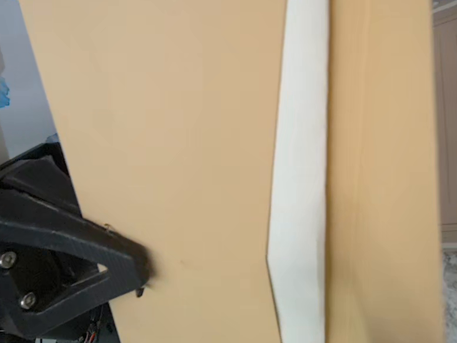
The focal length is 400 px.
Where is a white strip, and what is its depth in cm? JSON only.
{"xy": [296, 227], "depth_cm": 11.6}
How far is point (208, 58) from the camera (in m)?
0.108
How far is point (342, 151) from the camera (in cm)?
10.1
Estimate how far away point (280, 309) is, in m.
0.130
